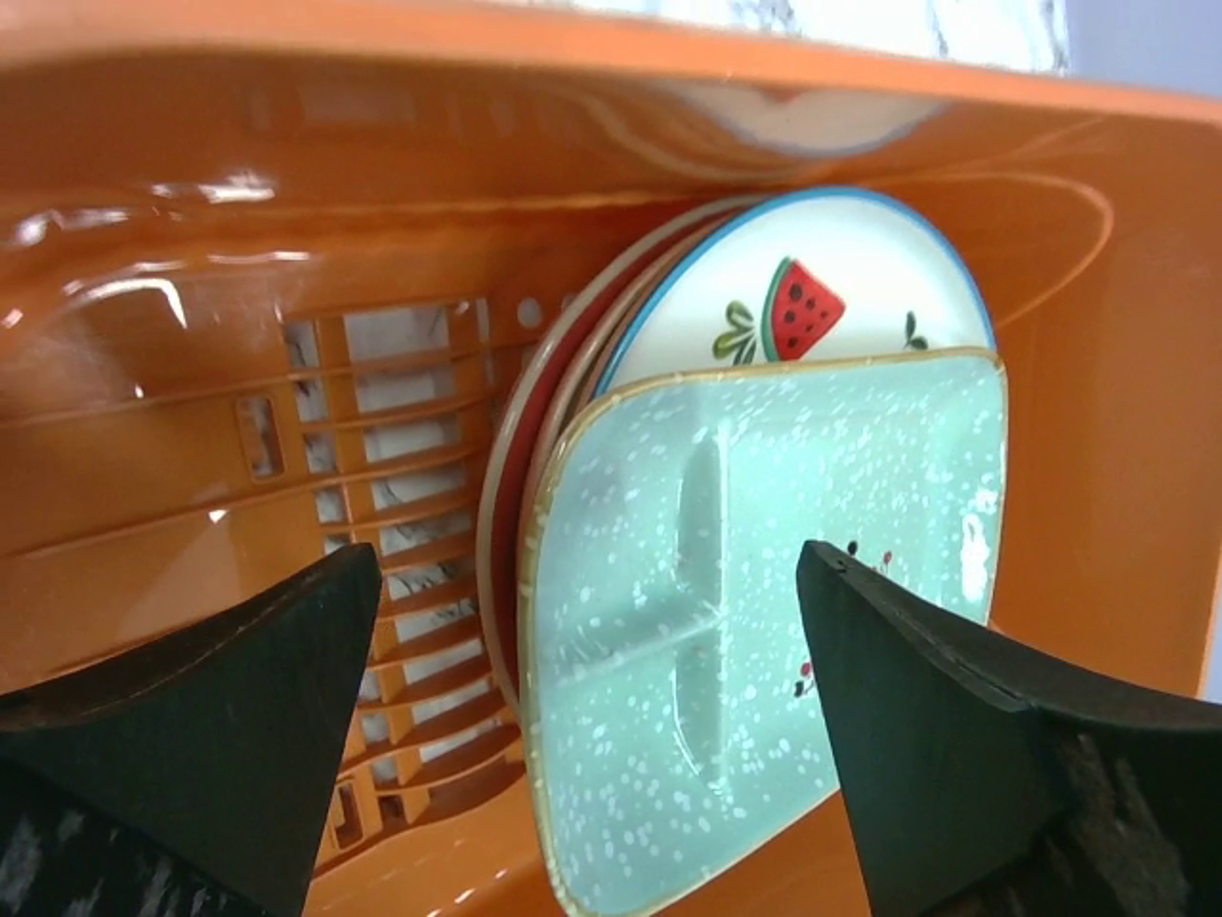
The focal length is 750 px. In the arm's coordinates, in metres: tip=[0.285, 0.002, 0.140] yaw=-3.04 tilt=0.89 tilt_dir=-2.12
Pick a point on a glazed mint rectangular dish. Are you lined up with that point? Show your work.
Glazed mint rectangular dish: at (676, 734)
Spot straight below the gripper: (550, 545)
Offset right in the image ≈ 0.042 m
Offset up in the image ≈ -0.065 m
Image right, in the arm's axes = (cos(yaw), sin(yaw)) = (cos(-3.04), sin(-3.04)) = (-0.995, -0.101)
Image up, in the arm's axes = (-sin(yaw), cos(yaw)) = (0.101, -0.995)
Move = offset right × image right + offset up × image up = 0.042 × (-0.995, -0.101) + (-0.065) × (0.101, -0.995) = (-0.048, 0.060) m
Goal = tip + move = (0.285, 0.002) + (-0.048, 0.060) = (0.237, 0.062) m
Length of the move = √((-0.048)² + 0.060²) = 0.077 m
Lined up (within 0.02 m)? 0.077 ≥ 0.02, so no
